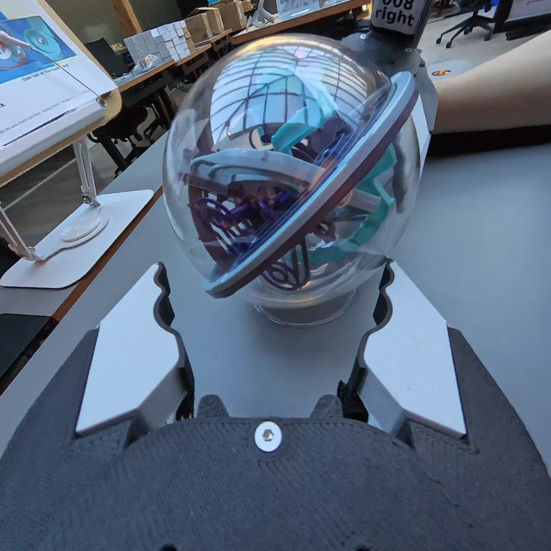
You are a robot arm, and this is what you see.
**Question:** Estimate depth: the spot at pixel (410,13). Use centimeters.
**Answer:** Roughly 18.1 cm

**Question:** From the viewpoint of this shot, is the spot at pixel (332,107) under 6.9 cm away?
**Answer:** No

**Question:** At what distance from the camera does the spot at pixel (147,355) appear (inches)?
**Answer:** Roughly 2.9 in

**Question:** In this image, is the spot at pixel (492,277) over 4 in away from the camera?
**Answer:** Yes

